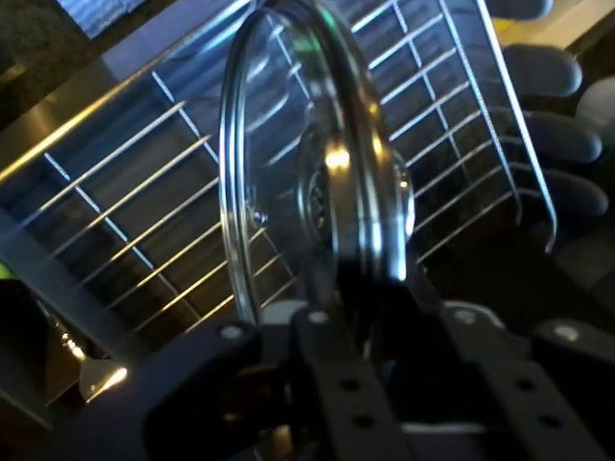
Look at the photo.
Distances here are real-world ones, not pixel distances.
dist the spot at <328, 271> to the spot at <103, 127>? Reply in plain English. I get 28.0 cm.
dist the spot at <483, 253> to the spot at <529, 412>? Reply in plain English. I get 43.2 cm.
dist the spot at <465, 41> to the spot at <331, 328>? Reply in plain English. I get 35.4 cm.
Tell me the depth offset from the spot at <331, 328> to the spot at <465, 41>. Reply in plain English. 30.4 cm, approximately.
depth of the spot at <444, 94>
Reply in plain English. Depth: 47.8 cm.
